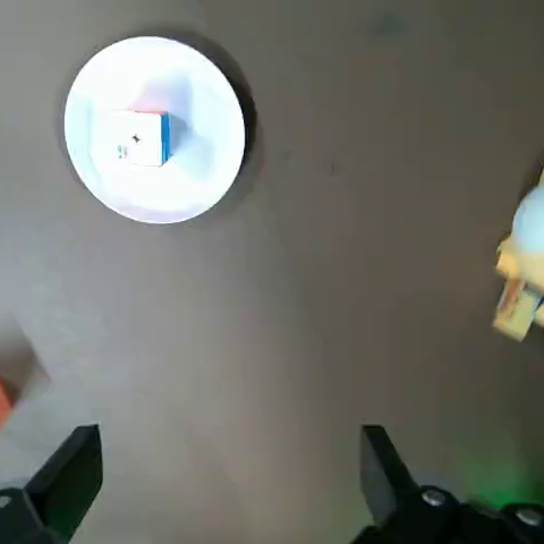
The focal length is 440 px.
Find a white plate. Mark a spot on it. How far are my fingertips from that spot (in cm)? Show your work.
Where the fingertips would meet: at (234, 427), depth ~ 15.6 cm
White plate: at (145, 73), depth ~ 43.8 cm
Ahead = object depth - fingertip depth = 43.8 - 15.6 = 28.2 cm
Right of the fingertips ~ -10.5 cm
Down from the fingertips ~ -25.6 cm
Distance = sqrt(ahead**2 + right**2 + down**2) = sqrt(28.2**2 + (-10.5)**2 + (-25.6)**2) = 39.5 cm
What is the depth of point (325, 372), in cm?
57.8
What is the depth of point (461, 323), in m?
0.561
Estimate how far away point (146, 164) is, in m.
0.428
